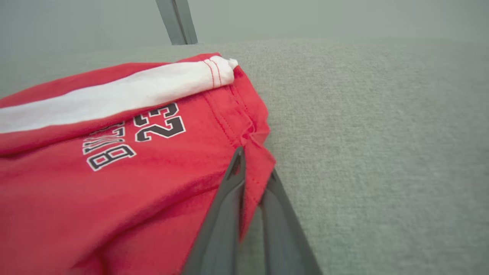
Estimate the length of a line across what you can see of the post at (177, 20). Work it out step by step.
Physical size ≈ 7.5 cm
Endpoints: (164, 24), (191, 18)
Apparent size = √((191 - 164)² + (24 - 18)²) = 28 px
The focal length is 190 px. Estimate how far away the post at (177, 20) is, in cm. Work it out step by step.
Distance from the camera = focal length × physical size / apparent size = 190 × 7.5 / 28 = 50.9 cm
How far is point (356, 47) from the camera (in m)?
0.20
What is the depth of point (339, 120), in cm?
13.3
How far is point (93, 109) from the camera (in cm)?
13.0
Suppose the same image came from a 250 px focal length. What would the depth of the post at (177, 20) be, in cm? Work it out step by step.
Distance from the camera = focal length × physical size / apparent size = 250 × 7.5 / 28 = 67.0 cm
